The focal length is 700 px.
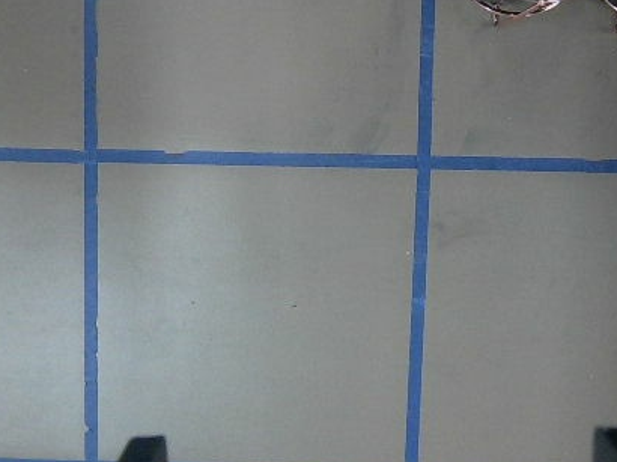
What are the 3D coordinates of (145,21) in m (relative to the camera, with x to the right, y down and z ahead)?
(-0.118, -0.151, 0.496)

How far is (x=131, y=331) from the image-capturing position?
1.751 feet

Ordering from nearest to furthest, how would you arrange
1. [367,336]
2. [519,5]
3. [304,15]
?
[519,5] < [304,15] < [367,336]

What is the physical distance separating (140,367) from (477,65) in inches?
13.26

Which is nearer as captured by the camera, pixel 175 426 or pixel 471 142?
pixel 471 142

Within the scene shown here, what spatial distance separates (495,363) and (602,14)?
0.267 m

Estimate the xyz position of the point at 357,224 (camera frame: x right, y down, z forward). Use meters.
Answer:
(0.036, -0.005, 0.514)

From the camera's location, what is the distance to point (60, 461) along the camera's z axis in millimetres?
553

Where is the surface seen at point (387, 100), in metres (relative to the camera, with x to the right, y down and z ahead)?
(0.057, -0.095, 0.498)

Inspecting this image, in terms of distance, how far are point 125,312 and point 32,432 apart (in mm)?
121

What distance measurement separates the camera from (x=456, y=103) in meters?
0.496

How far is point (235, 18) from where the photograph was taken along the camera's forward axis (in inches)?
19.42

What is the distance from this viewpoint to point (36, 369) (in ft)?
1.777

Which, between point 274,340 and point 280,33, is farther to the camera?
point 274,340

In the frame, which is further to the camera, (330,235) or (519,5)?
(330,235)

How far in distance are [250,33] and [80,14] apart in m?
0.123

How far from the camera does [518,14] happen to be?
431mm

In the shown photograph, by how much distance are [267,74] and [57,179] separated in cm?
17.3

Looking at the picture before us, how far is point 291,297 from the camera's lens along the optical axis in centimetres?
52.4

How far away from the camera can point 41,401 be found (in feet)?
1.789

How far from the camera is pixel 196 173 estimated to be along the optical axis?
0.513 metres

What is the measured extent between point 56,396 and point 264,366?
0.160 metres

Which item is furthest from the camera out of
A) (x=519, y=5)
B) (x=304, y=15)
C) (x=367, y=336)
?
(x=367, y=336)
